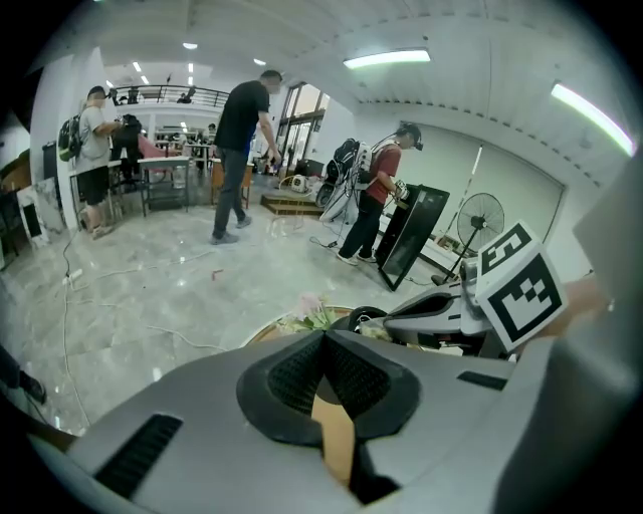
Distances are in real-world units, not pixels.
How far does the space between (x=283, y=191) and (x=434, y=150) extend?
10.786ft

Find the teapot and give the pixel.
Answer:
[367, 319]

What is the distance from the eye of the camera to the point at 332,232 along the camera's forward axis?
2.441 meters

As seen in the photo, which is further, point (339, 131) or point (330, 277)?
point (339, 131)

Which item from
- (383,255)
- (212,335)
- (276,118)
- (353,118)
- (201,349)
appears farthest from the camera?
(276,118)

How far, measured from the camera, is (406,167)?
2.664 m

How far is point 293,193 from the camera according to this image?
10.864ft

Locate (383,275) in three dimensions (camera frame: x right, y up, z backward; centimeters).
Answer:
(68.9, -22.0, -166.3)

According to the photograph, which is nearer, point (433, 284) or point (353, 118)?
point (433, 284)

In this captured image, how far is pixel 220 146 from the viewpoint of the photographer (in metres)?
0.985

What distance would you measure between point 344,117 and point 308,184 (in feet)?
6.613

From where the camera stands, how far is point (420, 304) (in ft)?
0.573

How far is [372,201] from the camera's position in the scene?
130.8 cm

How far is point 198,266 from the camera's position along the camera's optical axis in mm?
1021

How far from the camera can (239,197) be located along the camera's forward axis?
156.2 centimetres

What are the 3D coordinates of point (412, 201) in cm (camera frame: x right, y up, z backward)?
(92.2, 57.0, -138.9)

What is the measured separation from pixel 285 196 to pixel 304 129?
131.15 inches

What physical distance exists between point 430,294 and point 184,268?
4.767 feet
